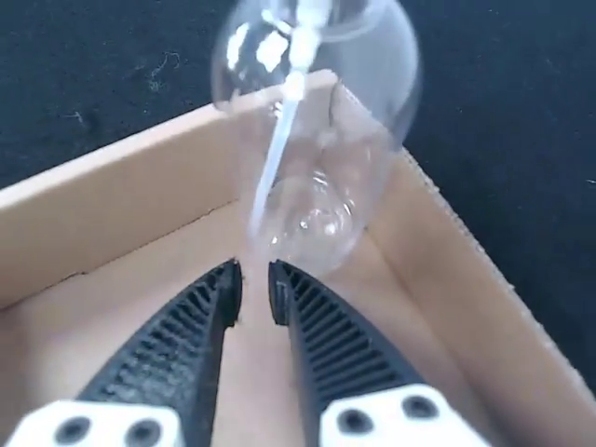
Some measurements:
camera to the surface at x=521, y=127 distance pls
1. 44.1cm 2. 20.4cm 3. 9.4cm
2.
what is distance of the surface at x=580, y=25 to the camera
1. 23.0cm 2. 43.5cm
1.
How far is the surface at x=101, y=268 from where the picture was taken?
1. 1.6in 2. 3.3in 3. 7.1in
3.
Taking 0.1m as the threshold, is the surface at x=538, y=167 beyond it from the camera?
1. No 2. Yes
2.
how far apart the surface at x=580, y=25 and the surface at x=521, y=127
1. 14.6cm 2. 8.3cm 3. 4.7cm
2.
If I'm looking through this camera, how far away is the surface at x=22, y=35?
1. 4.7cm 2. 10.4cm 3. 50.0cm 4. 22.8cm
4.
